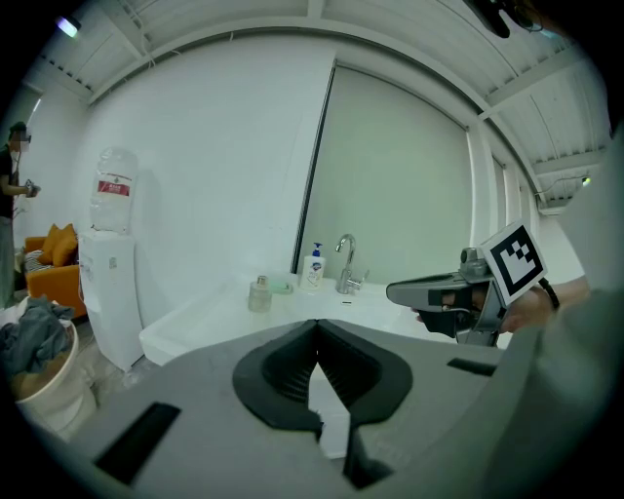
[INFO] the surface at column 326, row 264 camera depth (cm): 84.2
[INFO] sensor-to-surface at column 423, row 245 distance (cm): 90.6
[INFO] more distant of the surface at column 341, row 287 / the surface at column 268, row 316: surface at column 341, row 287
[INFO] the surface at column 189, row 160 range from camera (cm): 59.0
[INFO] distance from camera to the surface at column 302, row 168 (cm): 64.8
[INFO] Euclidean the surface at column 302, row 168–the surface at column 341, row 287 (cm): 59.1
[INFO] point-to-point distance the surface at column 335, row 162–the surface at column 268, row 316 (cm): 88.7
